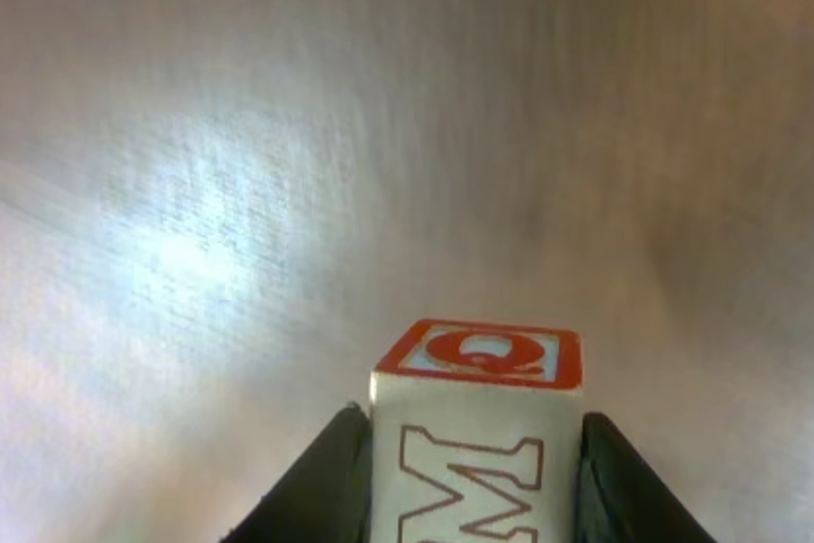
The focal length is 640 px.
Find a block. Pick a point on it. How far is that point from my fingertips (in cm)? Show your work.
Where the fingertips would meet: at (469, 445), depth ≈ 9.5 cm
Block: at (473, 381), depth ≈ 8.4 cm
Ahead = object depth - fingertip depth = 8.4 - 9.5 = -1.1 cm
Right of the fingertips ≈ 0.1 cm
Down from the fingertips ≈ -1.3 cm
Total distance = √(ahead² + right² + down²) = √((-1.1)² + 0.1² + (-1.3)²) = 1.7 cm
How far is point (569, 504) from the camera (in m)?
0.08
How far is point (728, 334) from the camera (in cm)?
12.5
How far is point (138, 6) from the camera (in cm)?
16.1
